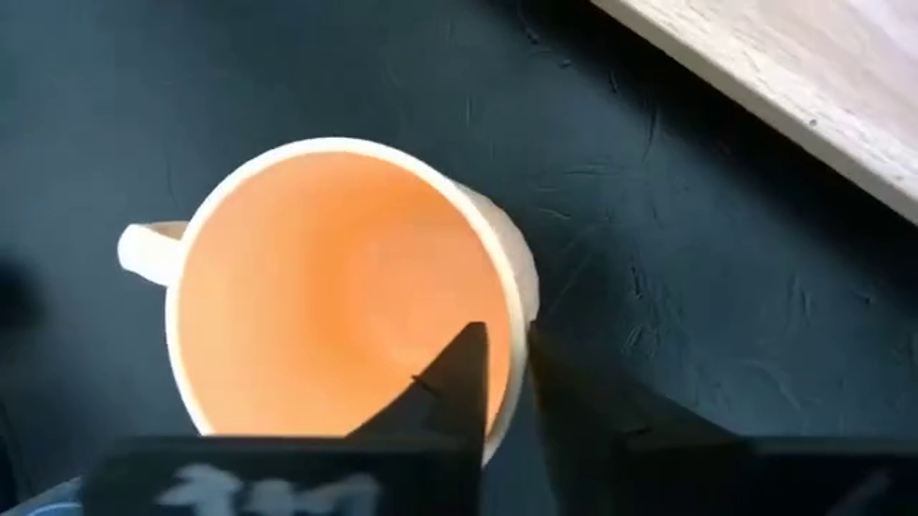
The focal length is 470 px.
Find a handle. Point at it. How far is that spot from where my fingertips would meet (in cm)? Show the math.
Where the fingertips would meet: at (506, 339), depth ≈ 10.9 cm
Handle: at (144, 251), depth ≈ 12.1 cm
Forward = object depth − fingertip depth = 12.1 − 10.9 = 1.2 cm
Right of the fingertips ≈ -9.3 cm
Down from the fingertips ≈ -2.1 cm
Distance = √(forward² + right² + down²) = √(1.2² + (-9.3)² + (-2.1)²) = 9.6 cm
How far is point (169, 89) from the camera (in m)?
0.214
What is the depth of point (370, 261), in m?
0.158
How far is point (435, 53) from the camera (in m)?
0.184
